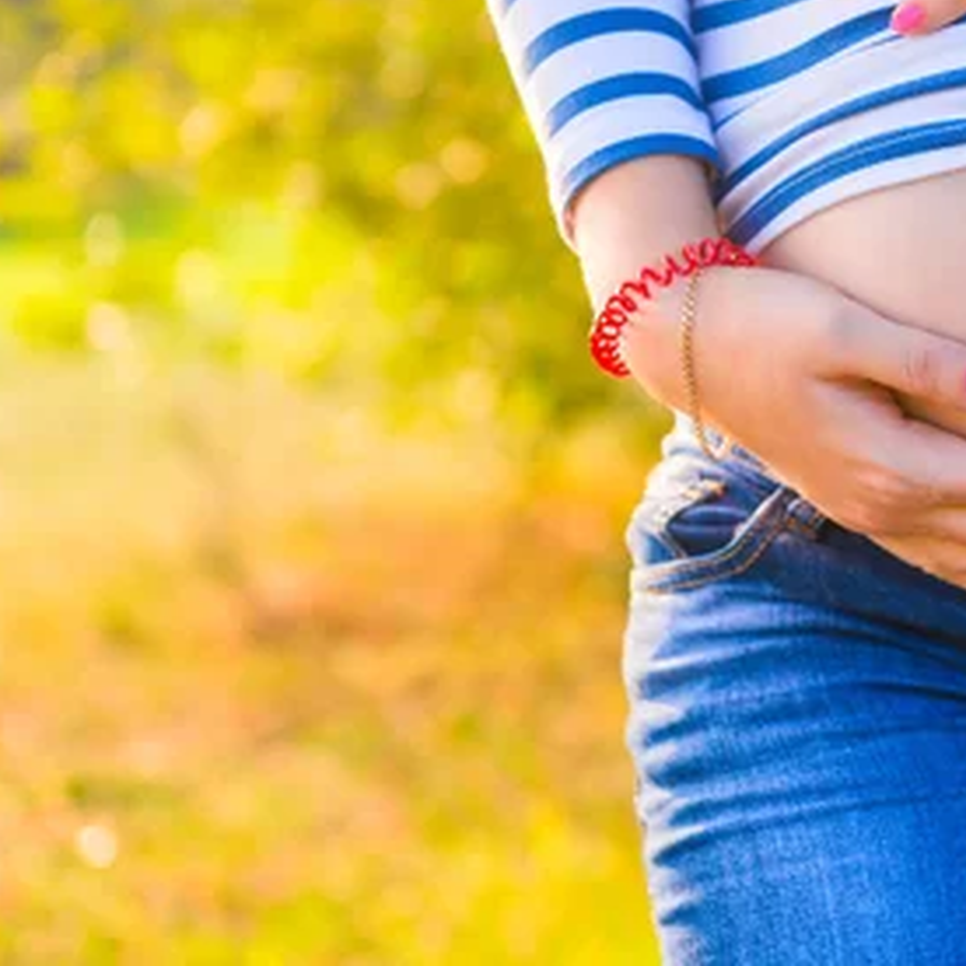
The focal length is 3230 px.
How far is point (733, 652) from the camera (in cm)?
108.6
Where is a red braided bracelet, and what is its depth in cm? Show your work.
Pixel: (649, 288)
Edges: (589, 344), (729, 239)
Size in the image = √((729 - 589)² + (344 - 239)²) = 175 px
Physical size ≈ 5.7 cm
Distance from the camera = focal length × physical size / size in the image = 3230 × 5.7 / 175 = 105.2 cm
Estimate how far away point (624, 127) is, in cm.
107.0
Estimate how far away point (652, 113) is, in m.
1.072
